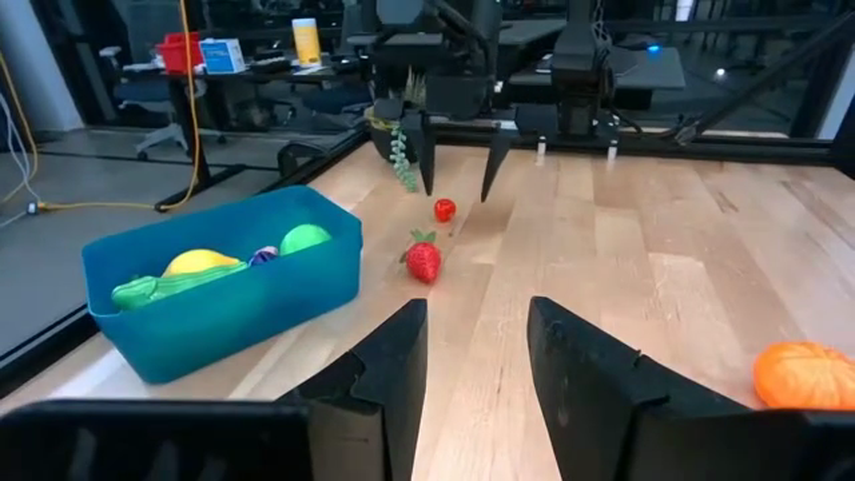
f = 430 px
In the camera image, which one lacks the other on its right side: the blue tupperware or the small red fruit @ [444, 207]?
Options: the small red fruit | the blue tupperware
the small red fruit
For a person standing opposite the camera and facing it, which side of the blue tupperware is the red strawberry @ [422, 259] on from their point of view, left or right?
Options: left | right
left
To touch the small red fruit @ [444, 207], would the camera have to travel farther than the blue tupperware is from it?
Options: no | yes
yes
